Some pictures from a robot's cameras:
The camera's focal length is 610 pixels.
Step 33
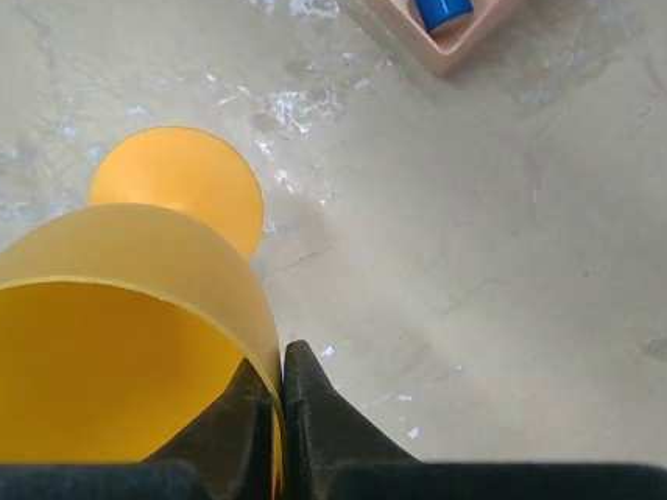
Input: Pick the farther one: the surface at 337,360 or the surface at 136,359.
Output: surface at 337,360
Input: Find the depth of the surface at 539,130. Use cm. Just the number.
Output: 36.6
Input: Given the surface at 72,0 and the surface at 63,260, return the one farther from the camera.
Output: surface at 72,0
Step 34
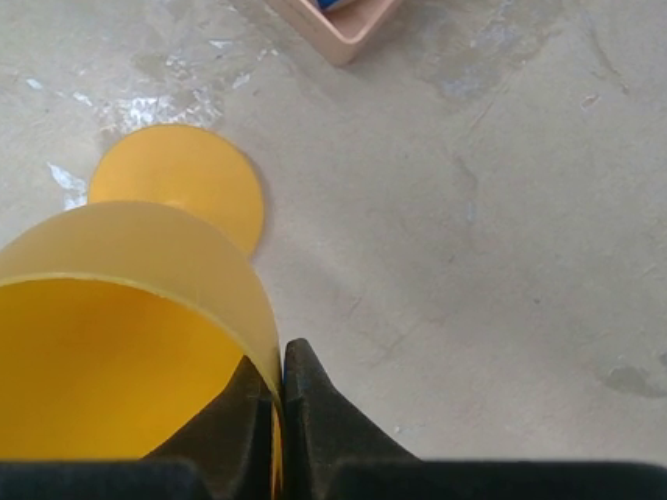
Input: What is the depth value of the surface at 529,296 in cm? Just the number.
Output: 29.8
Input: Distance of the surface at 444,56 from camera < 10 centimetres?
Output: no
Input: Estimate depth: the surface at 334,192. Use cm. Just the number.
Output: 28.5
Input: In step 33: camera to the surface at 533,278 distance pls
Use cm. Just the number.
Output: 36.7
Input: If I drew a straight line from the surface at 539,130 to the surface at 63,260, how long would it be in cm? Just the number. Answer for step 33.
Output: 32.0
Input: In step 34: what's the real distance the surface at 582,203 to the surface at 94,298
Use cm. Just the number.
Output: 22.8
